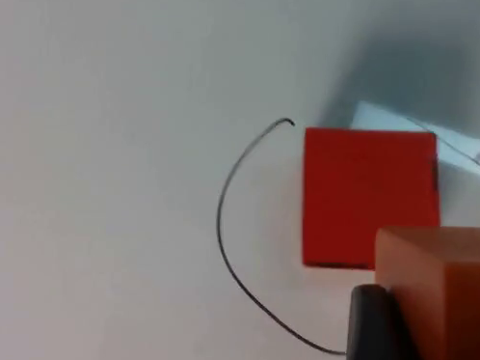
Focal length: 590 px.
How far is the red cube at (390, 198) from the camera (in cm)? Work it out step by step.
Physical span ~ 4.9 cm
Endpoints: (303, 197), (440, 200)
Span in pixels = sqrt((440 - 303)**2 + (200 - 197)**2) = 137 px
Distance = focal length * physical span / span in pixels = 590 * 4.9 / 137 = 21.1 cm
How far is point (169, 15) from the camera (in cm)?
28.7
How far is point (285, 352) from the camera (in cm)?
25.8
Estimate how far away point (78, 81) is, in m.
0.283
